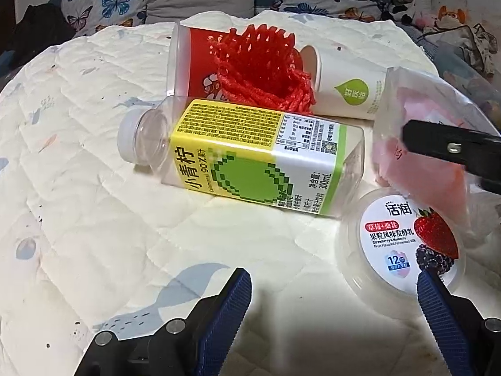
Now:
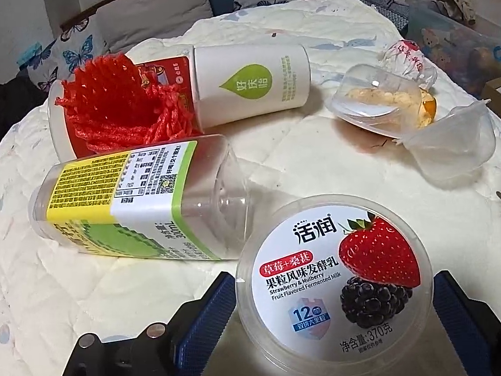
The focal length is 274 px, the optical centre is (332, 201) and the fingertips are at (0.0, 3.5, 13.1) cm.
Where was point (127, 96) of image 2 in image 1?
[272, 67]
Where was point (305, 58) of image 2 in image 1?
[387, 86]
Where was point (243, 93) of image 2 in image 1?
[347, 98]
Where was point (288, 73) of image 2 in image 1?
[378, 94]
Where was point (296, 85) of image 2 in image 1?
[379, 104]
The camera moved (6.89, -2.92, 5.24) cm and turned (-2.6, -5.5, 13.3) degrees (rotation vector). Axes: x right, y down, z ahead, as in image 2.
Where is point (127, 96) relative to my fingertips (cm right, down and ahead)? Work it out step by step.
Match in image 1: (272, 67)
Lens distortion: too large to triangulate
Estimated depth ≈ 11.2 cm
Right of the camera ≈ -11.5 cm
Down from the camera ≈ -5.9 cm
Offset = (right, down, depth) − fingertips = (-11.5, -5.9, 11.2) − (0.0, 3.5, 13.1) = (-11.5, -9.4, -1.9) cm
Between the fingers? no
